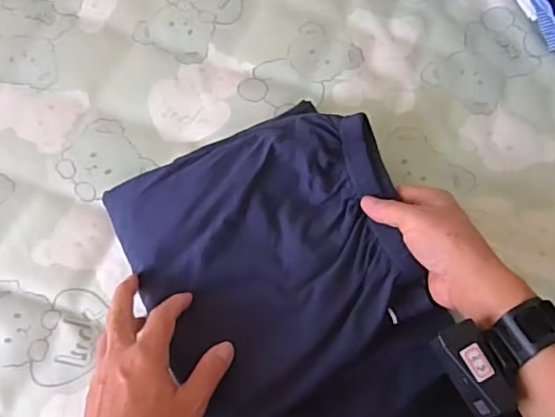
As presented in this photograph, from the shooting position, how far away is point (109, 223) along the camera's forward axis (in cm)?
57.0

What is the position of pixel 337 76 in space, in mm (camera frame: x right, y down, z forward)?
(70, -149, 635)

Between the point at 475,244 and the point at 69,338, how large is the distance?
0.376 meters

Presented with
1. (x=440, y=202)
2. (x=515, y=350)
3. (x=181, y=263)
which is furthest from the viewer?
(x=181, y=263)

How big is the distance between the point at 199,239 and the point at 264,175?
85mm

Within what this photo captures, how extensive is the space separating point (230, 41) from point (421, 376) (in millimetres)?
432

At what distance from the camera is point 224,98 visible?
63.1 centimetres

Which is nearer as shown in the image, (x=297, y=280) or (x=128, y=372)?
(x=128, y=372)

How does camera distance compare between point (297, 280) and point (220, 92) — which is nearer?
point (297, 280)

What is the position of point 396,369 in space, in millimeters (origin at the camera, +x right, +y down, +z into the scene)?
(106, 143, 483)

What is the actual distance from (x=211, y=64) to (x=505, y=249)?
1.260ft

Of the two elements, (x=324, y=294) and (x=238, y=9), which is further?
(x=238, y=9)

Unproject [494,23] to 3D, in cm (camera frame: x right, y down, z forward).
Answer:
(25.8, -21.7, 65.1)

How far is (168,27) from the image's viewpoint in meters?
0.681

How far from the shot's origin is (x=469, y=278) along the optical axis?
16.49 inches

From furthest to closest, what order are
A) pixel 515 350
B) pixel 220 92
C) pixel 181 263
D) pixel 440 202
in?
pixel 220 92
pixel 181 263
pixel 440 202
pixel 515 350

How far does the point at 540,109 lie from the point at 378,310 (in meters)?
0.315

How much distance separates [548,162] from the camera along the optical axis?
57.0 centimetres

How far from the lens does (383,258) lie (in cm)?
48.8

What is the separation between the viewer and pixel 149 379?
40.9 cm

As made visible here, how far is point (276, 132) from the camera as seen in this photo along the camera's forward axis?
542 mm

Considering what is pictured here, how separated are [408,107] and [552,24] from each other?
0.198m

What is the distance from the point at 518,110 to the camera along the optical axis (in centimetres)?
60.2
